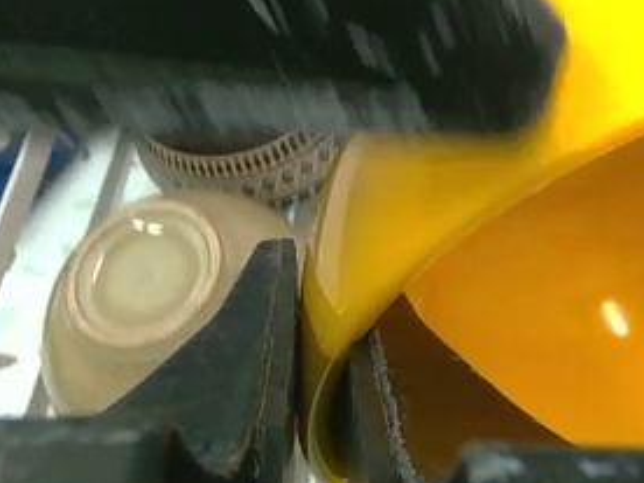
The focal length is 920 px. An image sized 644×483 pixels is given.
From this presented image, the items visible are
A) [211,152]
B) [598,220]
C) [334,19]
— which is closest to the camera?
[334,19]

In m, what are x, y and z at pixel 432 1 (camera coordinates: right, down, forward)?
(0.009, -0.019, 0.070)

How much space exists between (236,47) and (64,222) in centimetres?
39.8

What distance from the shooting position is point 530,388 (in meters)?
0.166

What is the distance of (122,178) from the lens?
45.4cm

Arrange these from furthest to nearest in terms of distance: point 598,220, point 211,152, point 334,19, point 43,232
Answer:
point 43,232 → point 211,152 → point 598,220 → point 334,19

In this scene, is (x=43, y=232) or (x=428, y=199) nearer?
(x=428, y=199)

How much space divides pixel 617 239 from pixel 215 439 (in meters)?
0.112

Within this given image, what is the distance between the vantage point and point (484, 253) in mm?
160

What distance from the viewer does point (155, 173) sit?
370 millimetres

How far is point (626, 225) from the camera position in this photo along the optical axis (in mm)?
165

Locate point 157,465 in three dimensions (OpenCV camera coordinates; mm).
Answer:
(-7, 9, 38)

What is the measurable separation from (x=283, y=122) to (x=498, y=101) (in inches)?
0.71

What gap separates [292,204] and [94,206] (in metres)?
0.128

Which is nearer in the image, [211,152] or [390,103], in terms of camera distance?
[390,103]

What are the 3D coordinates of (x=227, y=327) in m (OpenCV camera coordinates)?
(-0.011, 0.010, 0.107)

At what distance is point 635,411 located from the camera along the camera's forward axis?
16.7 cm

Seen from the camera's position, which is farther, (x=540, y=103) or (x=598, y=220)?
(x=598, y=220)

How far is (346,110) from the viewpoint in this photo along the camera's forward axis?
0.074m

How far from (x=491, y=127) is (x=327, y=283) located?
34 millimetres

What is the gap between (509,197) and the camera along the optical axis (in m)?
0.090

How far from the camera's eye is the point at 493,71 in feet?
0.241
